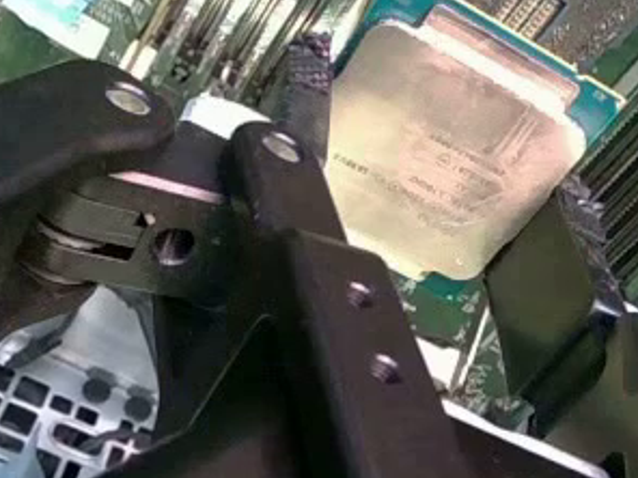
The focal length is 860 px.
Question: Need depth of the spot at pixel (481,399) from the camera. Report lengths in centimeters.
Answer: Looking through the camera, the spot at pixel (481,399) is about 29.9 cm away.

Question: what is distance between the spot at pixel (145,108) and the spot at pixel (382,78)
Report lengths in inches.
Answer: A straight line from the spot at pixel (145,108) to the spot at pixel (382,78) would be 1.7 in long.

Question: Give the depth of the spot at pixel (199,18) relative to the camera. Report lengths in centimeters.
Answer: From the lens, the spot at pixel (199,18) is about 22.0 cm away.

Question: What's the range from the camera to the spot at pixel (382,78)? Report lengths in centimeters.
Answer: The spot at pixel (382,78) appears at a camera distance of 13.5 cm.

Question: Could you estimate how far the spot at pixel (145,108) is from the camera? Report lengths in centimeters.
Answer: The camera is separated from the spot at pixel (145,108) by 10.7 cm.

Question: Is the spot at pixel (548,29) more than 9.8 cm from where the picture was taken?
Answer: Yes

